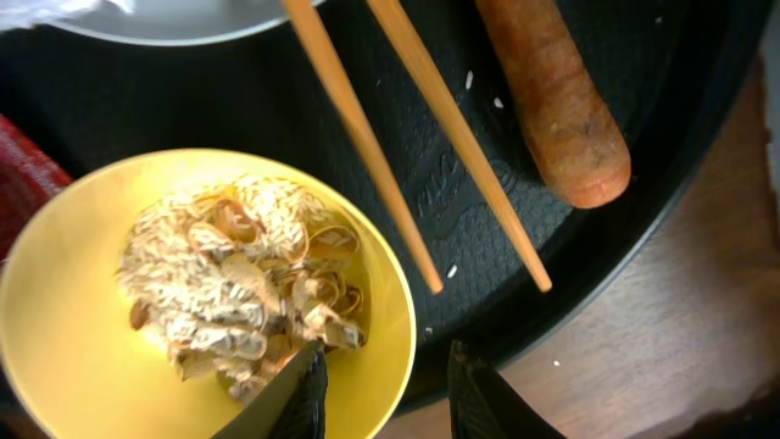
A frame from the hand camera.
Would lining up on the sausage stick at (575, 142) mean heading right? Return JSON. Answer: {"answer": true}
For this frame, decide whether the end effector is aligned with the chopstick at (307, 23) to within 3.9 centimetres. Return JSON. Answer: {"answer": false}
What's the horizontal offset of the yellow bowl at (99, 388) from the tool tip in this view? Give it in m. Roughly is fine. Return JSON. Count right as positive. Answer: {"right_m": -0.10}
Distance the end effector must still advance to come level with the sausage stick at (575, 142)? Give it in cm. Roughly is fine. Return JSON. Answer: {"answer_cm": 6}
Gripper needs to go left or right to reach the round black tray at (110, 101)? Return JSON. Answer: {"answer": "left"}
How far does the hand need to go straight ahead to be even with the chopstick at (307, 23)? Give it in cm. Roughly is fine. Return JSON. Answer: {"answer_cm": 7}
